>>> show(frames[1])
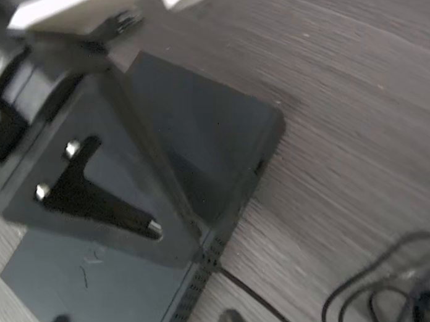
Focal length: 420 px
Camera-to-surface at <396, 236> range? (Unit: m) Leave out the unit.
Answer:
0.226
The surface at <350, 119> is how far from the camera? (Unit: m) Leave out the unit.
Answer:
0.248
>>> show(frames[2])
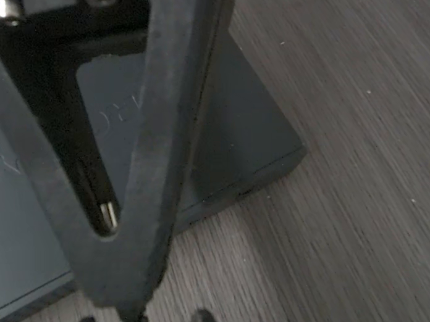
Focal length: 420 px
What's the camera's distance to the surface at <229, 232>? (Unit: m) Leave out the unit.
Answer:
0.200
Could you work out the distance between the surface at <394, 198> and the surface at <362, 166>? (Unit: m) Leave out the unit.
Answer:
0.019
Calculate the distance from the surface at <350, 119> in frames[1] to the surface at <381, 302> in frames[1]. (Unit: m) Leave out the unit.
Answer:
0.087
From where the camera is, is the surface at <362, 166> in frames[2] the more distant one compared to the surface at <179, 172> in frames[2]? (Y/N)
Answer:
Y
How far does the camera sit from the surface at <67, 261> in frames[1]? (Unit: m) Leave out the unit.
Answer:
0.238
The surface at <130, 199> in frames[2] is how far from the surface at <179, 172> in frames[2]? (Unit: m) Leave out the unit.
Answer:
0.012
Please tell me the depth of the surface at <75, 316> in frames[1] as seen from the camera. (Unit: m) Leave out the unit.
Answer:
0.226
